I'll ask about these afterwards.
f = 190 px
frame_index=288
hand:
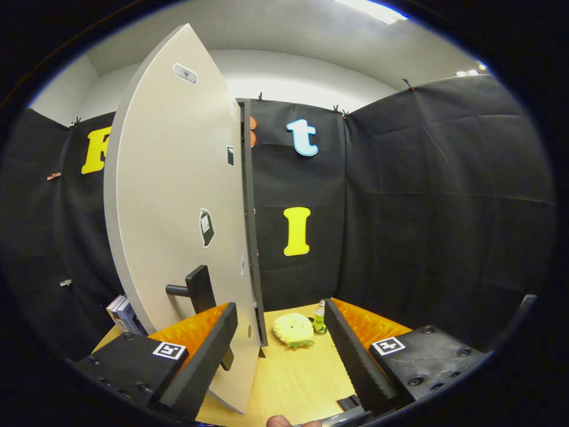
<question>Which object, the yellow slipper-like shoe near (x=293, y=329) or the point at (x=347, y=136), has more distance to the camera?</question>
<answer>the point at (x=347, y=136)</answer>
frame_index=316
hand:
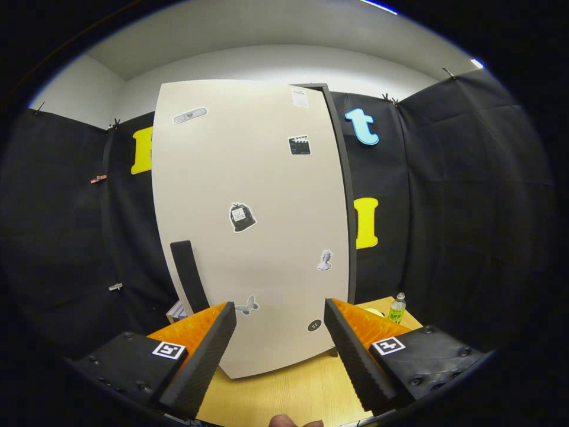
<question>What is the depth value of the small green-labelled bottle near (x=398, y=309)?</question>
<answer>58.3 cm</answer>
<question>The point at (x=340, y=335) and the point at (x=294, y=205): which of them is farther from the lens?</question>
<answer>the point at (x=294, y=205)</answer>
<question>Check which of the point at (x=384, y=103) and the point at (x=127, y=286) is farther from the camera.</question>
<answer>the point at (x=384, y=103)</answer>
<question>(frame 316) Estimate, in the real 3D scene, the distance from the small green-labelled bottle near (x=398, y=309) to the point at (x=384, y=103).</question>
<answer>129.7 cm</answer>
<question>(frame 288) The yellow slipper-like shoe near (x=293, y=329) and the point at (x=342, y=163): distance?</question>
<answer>106.2 cm</answer>
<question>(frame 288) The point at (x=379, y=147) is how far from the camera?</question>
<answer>92.0 cm</answer>
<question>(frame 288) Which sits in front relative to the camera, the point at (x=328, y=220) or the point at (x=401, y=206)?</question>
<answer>the point at (x=401, y=206)</answer>
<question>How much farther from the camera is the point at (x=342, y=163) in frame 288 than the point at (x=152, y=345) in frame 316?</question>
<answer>108.8 cm</answer>
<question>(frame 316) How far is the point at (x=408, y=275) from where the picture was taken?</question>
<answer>102.0 cm</answer>
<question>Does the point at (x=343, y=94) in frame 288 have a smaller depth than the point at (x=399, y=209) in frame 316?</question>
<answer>no</answer>
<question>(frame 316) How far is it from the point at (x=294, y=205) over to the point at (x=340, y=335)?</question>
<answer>28.3 cm</answer>
